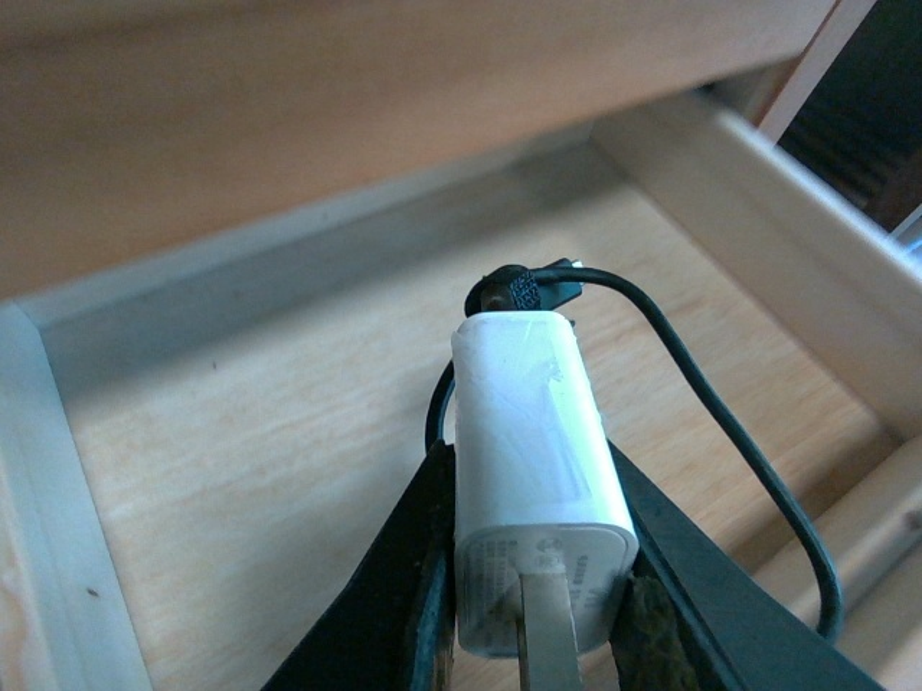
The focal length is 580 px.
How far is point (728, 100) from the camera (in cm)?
30.7
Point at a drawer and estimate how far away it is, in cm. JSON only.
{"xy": [216, 399], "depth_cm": 26.7}
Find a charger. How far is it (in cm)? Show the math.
Position in the image: (545, 540)
Edges: (457, 495), (621, 493)
Span in the image = √((621 - 457)² + (495 - 493)²) = 164 px
Actual span ≈ 2.1 cm
Depth = focal length · actual span / span in the image = 580 · 2.1 / 164 = 7.4 cm
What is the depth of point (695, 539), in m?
0.072
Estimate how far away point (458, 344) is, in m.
0.096
